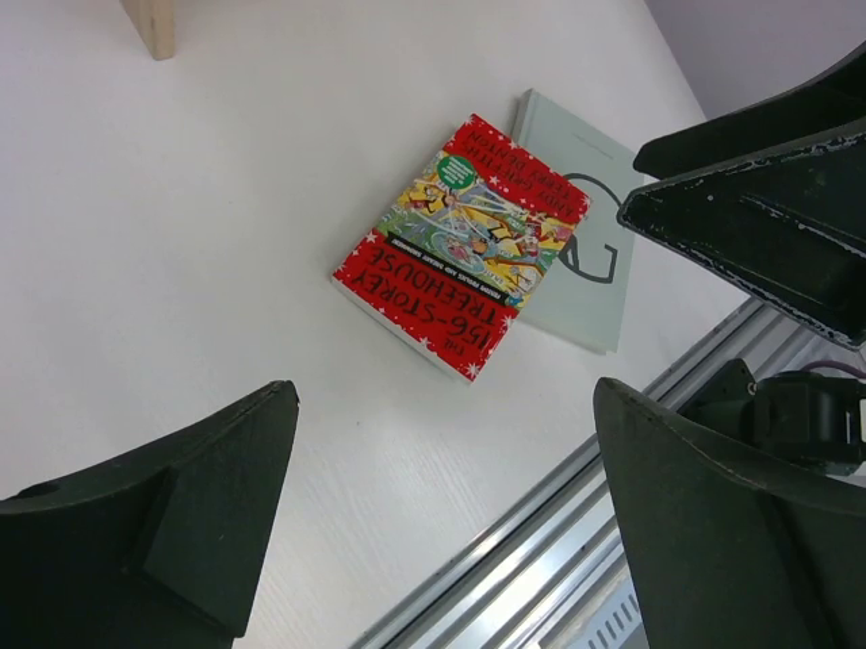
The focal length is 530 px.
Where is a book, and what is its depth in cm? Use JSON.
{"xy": [455, 260], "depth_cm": 41.6}
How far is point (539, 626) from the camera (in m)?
0.421
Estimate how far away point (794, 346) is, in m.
0.627
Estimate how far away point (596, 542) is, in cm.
46.0
